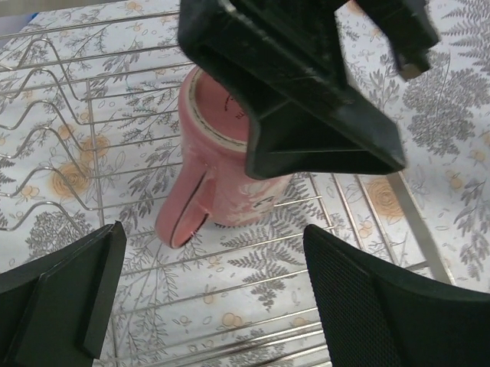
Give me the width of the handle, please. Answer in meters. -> 0.030 m
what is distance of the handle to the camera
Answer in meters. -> 0.218 m
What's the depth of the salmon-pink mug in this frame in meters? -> 0.213 m
